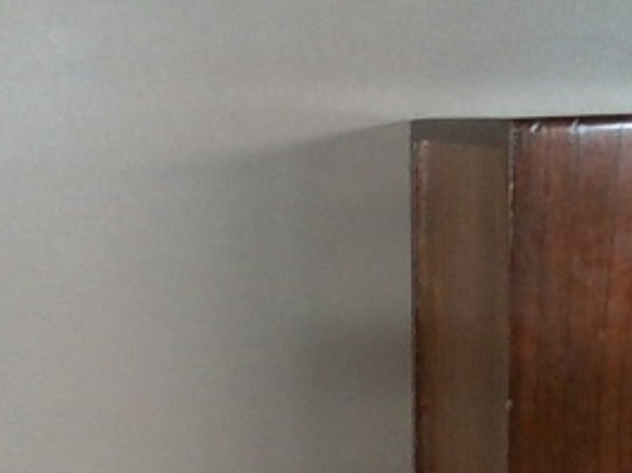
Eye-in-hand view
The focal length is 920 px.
Of the pair pixel (504, 129) and pixel (291, 186), the one farther out is pixel (291, 186).
Pixel (274, 127) is at a depth of 56.4 centimetres.
Judging by eye, pixel (324, 155) is 56.9 centimetres from the camera.
